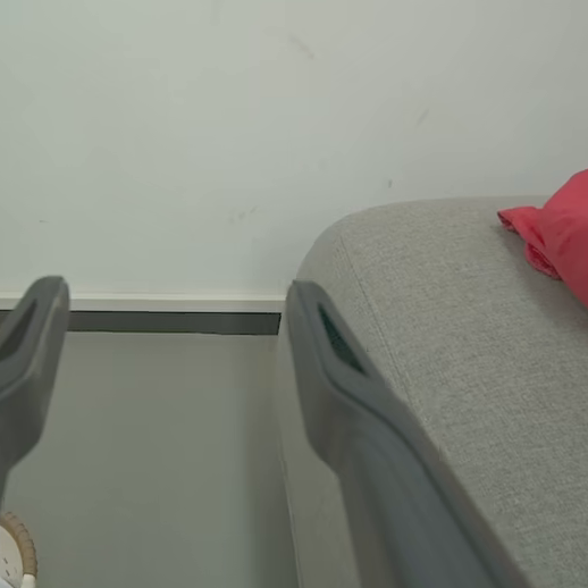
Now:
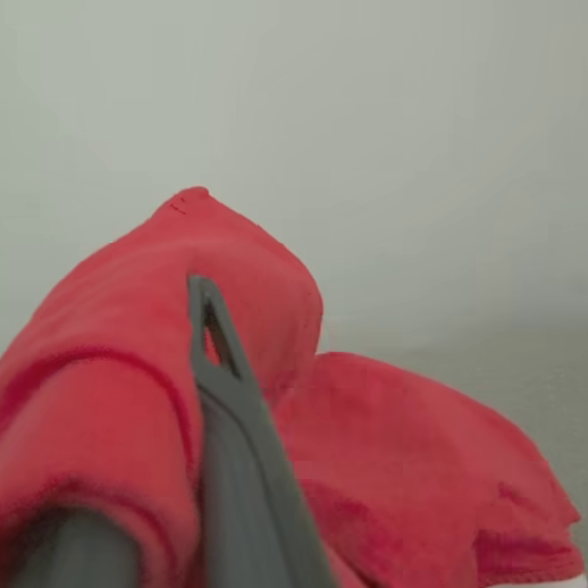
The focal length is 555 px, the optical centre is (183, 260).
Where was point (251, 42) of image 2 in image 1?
out of view
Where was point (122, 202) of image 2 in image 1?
[381, 19]
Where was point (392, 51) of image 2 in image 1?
out of view
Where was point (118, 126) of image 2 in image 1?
out of view
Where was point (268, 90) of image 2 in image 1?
out of view
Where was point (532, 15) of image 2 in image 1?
out of view
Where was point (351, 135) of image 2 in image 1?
out of view
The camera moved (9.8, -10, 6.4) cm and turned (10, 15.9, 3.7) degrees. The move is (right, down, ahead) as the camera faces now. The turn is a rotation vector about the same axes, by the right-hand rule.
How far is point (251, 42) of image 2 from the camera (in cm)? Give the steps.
Match in image 1: out of view, so can't triangulate
Estimated depth ≈ 61.3 cm
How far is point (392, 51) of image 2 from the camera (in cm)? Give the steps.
Match in image 1: out of view, so can't triangulate
Estimated depth ≈ 64.8 cm
